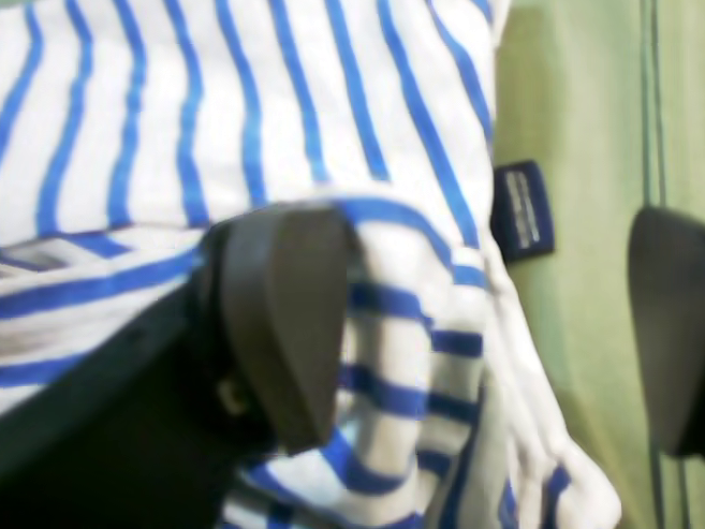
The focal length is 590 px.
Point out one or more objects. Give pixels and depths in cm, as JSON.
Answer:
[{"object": "dark blue neck tag", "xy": [522, 210], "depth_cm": 17.7}]

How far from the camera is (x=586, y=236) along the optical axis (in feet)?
0.56

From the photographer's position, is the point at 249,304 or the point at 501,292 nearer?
the point at 249,304

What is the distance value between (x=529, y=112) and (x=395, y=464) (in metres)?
0.12

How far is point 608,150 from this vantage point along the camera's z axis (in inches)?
7.14

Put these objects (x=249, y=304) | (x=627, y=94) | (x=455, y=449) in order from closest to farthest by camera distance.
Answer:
(x=249, y=304) → (x=455, y=449) → (x=627, y=94)

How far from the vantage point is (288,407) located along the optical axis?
8.9 cm

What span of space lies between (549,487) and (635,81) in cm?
13.8

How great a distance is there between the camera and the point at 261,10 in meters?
0.20

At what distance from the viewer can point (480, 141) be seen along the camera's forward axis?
17.0 centimetres

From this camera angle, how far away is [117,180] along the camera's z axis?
181mm

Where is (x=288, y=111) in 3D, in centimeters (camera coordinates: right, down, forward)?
(-1.8, -4.6, 19.0)

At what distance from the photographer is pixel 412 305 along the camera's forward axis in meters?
0.14

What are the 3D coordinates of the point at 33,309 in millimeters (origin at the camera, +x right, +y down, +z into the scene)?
(-80, 12, 173)

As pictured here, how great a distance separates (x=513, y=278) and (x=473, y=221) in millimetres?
23

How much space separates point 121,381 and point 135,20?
176 millimetres

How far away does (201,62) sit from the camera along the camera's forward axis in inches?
8.14

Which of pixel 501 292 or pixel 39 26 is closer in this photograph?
pixel 501 292
